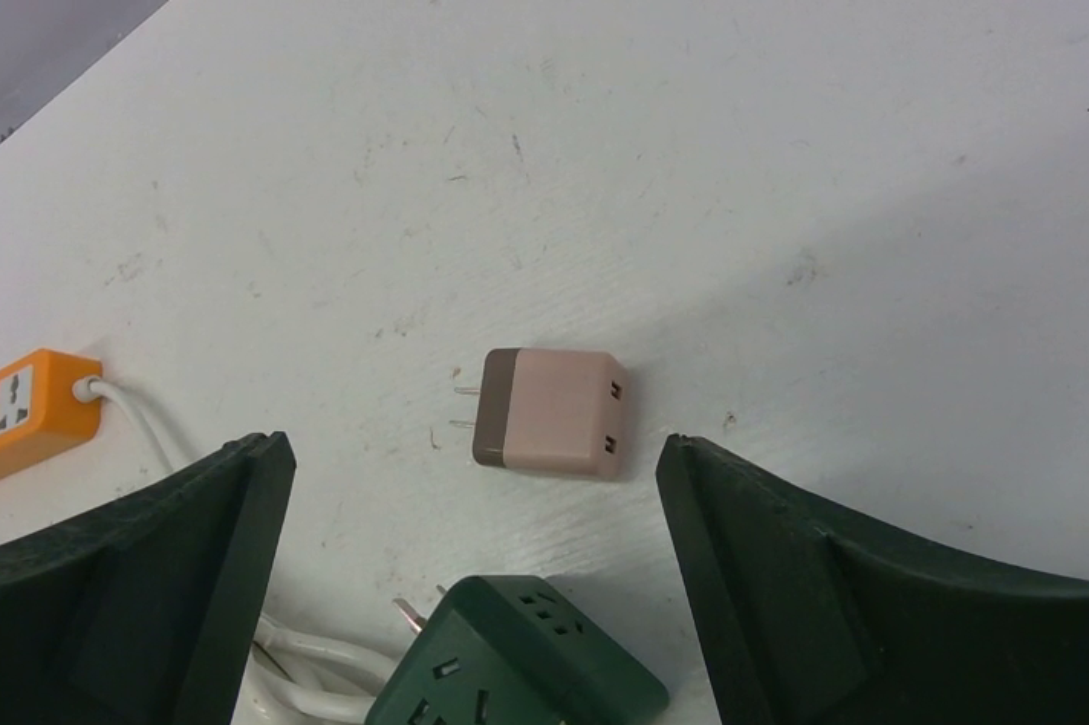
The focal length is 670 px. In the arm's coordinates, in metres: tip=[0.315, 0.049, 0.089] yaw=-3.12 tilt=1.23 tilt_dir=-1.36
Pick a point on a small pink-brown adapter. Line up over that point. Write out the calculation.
Small pink-brown adapter: at (551, 396)
Spot straight below the gripper: (600, 489)
Offset right in the image ~ -0.008 m
Offset up in the image ~ 0.028 m
Image right, in the arm's axes = (cos(yaw), sin(yaw)) = (cos(-3.12), sin(-3.12)) = (-1.000, -0.022)
Image up, in the arm's axes = (-sin(yaw), cos(yaw)) = (0.022, -1.000)
Move = offset right * image right + offset up * image up = -0.008 * (-1.000, -0.022) + 0.028 * (0.022, -1.000) = (0.009, -0.028) m
Goal = tip + move = (0.315, 0.049) + (0.009, -0.028) = (0.324, 0.021) m
Length of the move = sqrt(0.009**2 + (-0.028)**2) = 0.029 m
Lined up to begin with (within 0.02 m)? 0.029 >= 0.02, so no
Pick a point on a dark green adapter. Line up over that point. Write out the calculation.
Dark green adapter: at (511, 669)
Spot straight below the gripper: (600, 489)
Offset right in the image ~ -0.008 m
Offset up in the image ~ -0.050 m
Image right, in the arm's axes = (cos(yaw), sin(yaw)) = (cos(-3.12), sin(-3.12)) = (-1.000, -0.022)
Image up, in the arm's axes = (-sin(yaw), cos(yaw)) = (0.022, -1.000)
Move = offset right * image right + offset up * image up = -0.008 * (-1.000, -0.022) + (-0.050) * (0.022, -1.000) = (0.007, 0.050) m
Goal = tip + move = (0.315, 0.049) + (0.007, 0.050) = (0.322, 0.099) m
Length of the move = sqrt(0.007**2 + 0.050**2) = 0.050 m
Lined up to begin with (within 0.02 m)? 0.050 >= 0.02, so no
